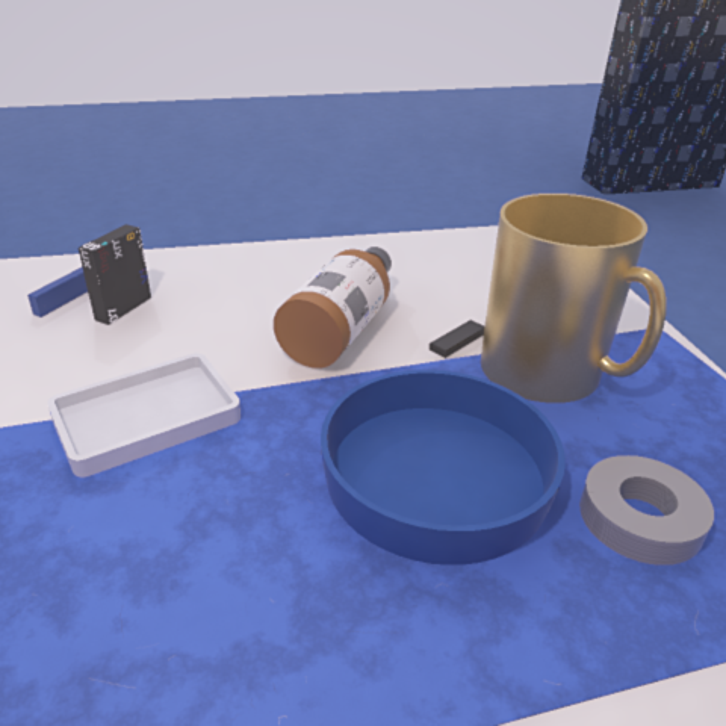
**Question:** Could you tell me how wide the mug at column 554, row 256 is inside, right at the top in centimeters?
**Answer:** about 9.1 centimetres

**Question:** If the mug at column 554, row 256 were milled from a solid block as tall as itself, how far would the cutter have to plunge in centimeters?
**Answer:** about 12.0 centimetres

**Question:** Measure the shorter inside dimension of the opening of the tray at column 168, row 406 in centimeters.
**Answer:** about 7.0 centimetres

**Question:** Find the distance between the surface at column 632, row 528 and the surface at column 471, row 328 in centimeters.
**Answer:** about 23.6 centimetres

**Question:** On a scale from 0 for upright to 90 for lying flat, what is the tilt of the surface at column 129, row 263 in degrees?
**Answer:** about 0°

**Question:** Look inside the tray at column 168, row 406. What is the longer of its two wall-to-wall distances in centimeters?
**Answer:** about 11.0 centimetres

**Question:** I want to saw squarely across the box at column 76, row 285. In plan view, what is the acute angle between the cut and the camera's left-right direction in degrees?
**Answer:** about 26°

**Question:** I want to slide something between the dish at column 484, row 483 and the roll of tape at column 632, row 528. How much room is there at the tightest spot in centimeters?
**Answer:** about 1.6 centimetres

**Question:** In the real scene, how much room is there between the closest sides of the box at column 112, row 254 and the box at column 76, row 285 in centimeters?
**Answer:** about 4.5 centimetres

